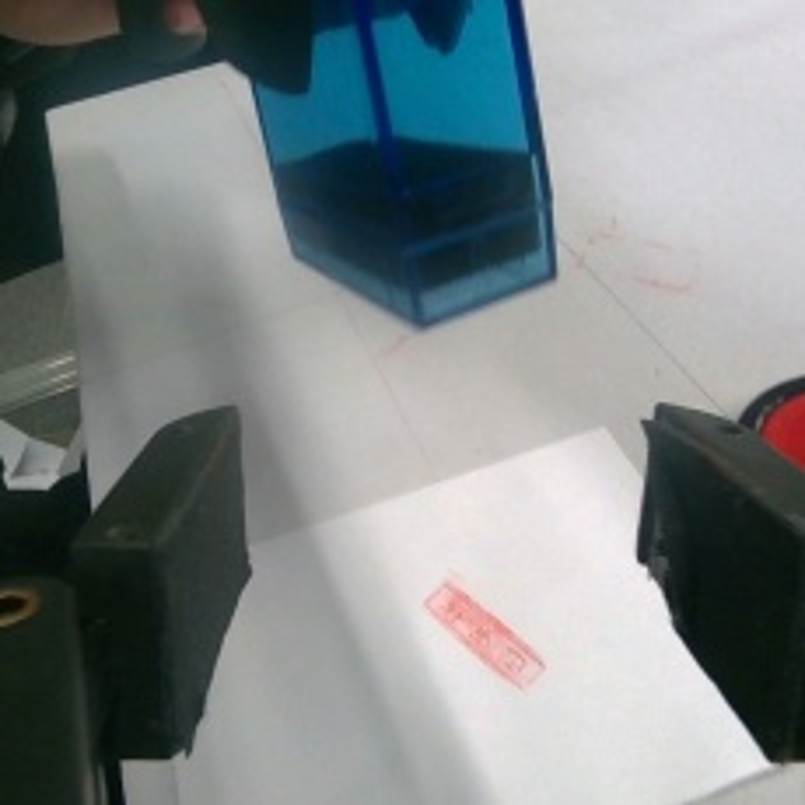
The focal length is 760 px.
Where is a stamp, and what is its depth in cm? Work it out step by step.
Pixel: (477, 628)
Edges: (439, 593), (535, 680)
Span in pixels = sqrt((535 - 439)^2 + (680 - 593)^2) = 130 px
True span ≈ 3.4 cm
Distance = focal length * true span / span in pixels = 760 * 3.4 / 130 = 19.9 cm
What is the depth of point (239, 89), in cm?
43.6
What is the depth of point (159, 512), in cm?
7.4
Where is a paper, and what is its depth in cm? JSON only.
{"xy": [463, 694], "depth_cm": 19.3}
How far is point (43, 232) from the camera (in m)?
1.241
